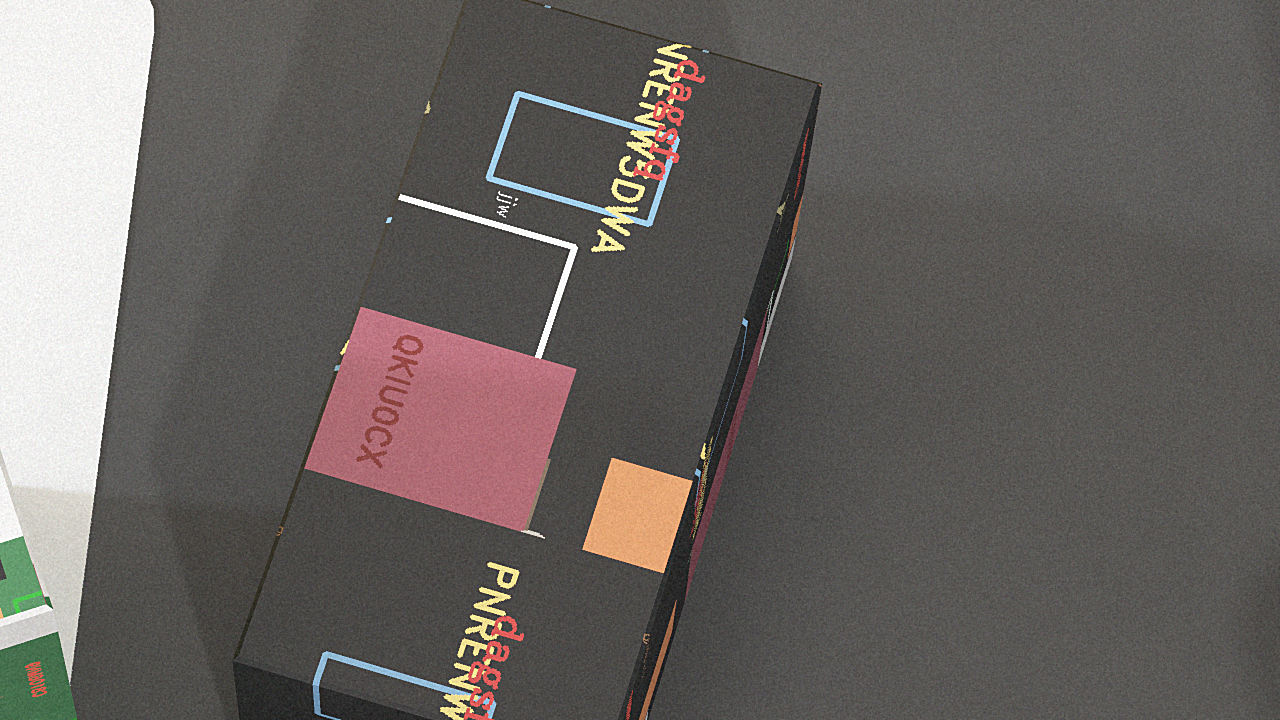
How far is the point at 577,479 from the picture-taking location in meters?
0.759

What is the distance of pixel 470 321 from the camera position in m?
0.769

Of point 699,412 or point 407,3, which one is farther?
point 407,3

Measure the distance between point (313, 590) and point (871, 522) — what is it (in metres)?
0.129

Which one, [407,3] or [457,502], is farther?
[407,3]

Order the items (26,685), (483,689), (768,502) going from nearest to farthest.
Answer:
(26,685), (483,689), (768,502)

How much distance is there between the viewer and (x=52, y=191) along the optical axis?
85.5 cm

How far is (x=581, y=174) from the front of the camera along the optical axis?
78.1 centimetres

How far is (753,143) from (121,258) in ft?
0.437

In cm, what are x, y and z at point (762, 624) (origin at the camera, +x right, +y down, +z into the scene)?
(2.2, 4.7, 82.9)

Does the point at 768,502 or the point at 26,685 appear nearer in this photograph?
the point at 26,685

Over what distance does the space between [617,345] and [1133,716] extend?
126mm

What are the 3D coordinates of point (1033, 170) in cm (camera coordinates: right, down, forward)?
(7.3, -3.5, 86.7)

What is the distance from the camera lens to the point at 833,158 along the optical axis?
2.841 ft

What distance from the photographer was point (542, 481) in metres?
0.759

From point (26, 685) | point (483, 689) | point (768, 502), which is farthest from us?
point (768, 502)

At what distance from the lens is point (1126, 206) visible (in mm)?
864

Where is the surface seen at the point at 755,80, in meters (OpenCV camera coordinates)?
(0.020, -0.047, 0.789)

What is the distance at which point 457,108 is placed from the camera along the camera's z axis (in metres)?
0.784

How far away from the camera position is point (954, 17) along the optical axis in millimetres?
878

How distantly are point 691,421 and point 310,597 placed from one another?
69 mm

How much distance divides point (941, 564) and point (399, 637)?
128 mm

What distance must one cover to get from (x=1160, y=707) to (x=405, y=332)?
0.519 ft
